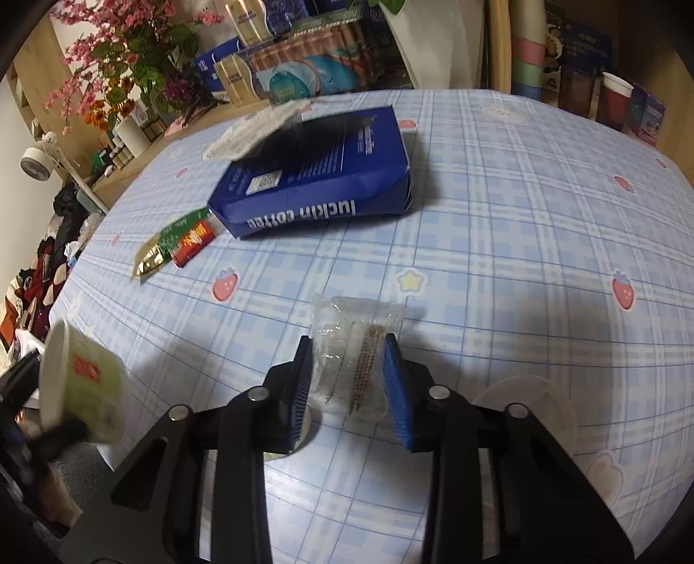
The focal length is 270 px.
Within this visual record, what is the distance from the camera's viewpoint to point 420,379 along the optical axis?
8.8 cm

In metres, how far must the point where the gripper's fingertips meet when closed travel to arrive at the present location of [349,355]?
0.003

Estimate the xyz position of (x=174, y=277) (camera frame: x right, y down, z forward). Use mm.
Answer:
(-162, -1, 213)

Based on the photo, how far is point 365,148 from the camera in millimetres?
172

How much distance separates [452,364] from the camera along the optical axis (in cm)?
12.4

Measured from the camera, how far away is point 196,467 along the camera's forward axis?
0.170ft

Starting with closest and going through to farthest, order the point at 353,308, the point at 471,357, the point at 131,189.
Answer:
1. the point at 471,357
2. the point at 353,308
3. the point at 131,189

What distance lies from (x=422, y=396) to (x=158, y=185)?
509 millimetres

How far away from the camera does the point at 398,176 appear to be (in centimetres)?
15.2

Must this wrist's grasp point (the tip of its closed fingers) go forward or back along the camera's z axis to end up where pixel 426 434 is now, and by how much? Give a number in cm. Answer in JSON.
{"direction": "back", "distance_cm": 6.5}

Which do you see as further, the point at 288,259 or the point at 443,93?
the point at 443,93

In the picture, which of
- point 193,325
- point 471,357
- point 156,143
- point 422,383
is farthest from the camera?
point 156,143

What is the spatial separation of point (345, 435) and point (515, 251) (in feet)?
0.491

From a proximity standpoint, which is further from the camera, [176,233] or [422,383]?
[176,233]

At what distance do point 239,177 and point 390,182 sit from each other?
4.99 inches

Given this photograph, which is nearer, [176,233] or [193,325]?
[193,325]

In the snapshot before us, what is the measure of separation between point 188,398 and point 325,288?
122 mm

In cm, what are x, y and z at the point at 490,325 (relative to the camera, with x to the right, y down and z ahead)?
(7.8, 2.6, 13.0)

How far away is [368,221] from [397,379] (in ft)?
0.418

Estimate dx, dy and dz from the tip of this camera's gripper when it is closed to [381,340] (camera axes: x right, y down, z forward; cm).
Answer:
(1.6, -0.5, 0.2)

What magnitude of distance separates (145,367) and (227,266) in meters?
0.114

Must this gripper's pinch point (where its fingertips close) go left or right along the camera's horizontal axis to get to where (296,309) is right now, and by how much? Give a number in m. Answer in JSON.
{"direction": "left", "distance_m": 0.033}

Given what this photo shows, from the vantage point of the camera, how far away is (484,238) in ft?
0.525

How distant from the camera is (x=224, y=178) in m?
0.198

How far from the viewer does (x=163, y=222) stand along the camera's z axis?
280mm

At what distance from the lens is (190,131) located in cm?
65.2

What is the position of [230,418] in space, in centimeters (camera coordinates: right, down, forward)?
(-3.4, 4.0, 6.3)
